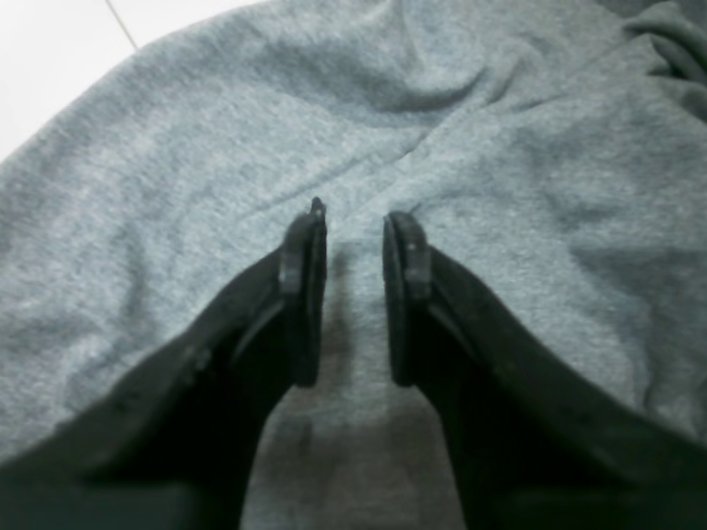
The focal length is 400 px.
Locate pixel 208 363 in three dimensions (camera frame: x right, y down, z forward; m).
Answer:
(-0.025, 0.017, 0.068)

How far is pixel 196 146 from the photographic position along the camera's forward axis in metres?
0.185

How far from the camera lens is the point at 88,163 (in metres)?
0.174

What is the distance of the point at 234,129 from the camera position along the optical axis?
7.47 inches

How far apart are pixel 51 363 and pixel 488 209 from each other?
0.205 meters

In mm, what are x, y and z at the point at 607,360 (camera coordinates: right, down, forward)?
(118, 44, 183)

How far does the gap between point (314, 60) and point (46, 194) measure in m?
0.132

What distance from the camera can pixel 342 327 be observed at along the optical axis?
18.1 cm

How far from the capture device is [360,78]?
19.6 cm

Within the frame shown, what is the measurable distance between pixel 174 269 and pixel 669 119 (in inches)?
9.76

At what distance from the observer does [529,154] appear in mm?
196

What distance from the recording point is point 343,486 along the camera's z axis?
0.168 meters

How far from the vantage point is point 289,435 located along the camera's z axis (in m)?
0.168

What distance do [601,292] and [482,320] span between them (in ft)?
0.523

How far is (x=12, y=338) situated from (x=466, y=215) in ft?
0.666

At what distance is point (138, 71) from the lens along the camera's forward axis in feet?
0.586

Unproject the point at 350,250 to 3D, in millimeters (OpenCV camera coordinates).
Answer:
(-1, -7, 186)

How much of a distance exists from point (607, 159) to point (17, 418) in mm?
288
